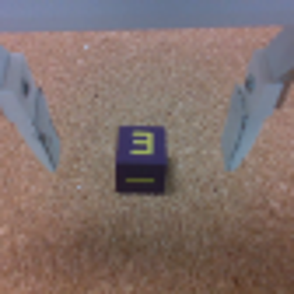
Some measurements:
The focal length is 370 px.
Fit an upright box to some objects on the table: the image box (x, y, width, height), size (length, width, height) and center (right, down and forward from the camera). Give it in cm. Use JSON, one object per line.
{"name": "purple cube", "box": [116, 126, 52, 66], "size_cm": [3.5, 3.4, 3.5], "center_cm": [-0.4, 1.1, 26.5]}

